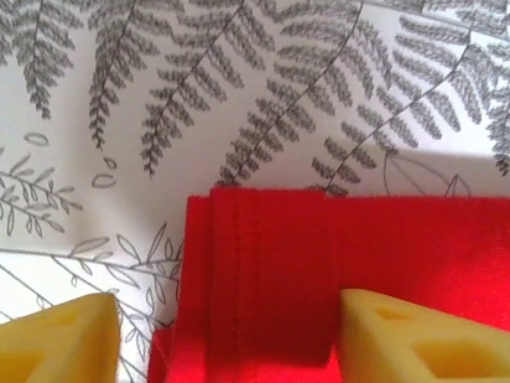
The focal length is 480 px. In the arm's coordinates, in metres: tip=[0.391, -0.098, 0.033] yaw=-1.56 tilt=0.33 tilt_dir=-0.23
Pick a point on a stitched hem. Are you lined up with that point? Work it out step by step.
Stitched hem: at (237, 259)
Spot straight below the gripper: (227, 312)
Error right in the picture ≈ 0.002 m
Error up in the picture ≈ 0.011 m
Picture right, in the arm's axes = (cos(yaw), sin(yaw)) = (cos(-1.56), sin(-1.56)) = (0.011, -1.000)
Picture up, in the arm's axes = (-sin(yaw), cos(yaw)) = (1.000, 0.011)
Move = error right × picture right + error up × picture up = 0.002 × (0.011, -1.000) + 0.011 × (1.000, 0.011) = (0.011, -0.002) m
New position = tip + move = (0.391, -0.098) + (0.011, -0.002) = (0.402, -0.100) m
Distance to move = √(0.011² + (-0.002)²) = 0.011 m
Lined up (within 0.02 m)? 0.011 < 0.02, so yes
